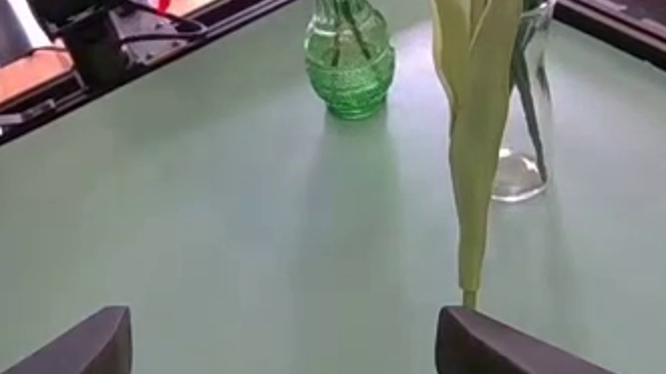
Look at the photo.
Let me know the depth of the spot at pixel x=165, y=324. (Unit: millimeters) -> 442 millimeters.
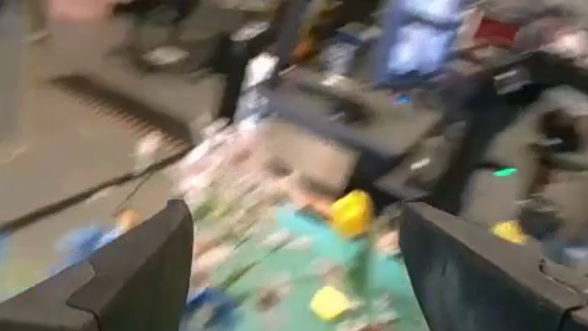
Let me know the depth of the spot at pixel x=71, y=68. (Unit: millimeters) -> 3546 millimeters.
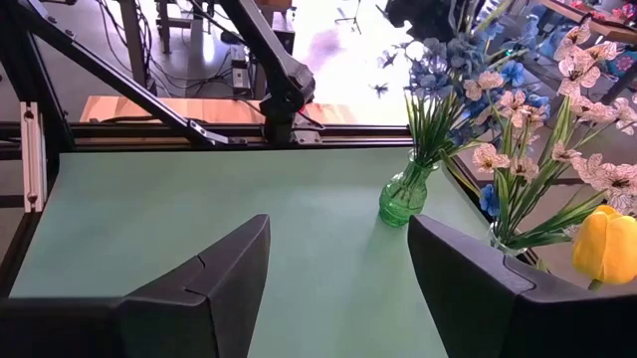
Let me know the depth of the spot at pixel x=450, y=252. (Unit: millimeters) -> 80 millimeters.
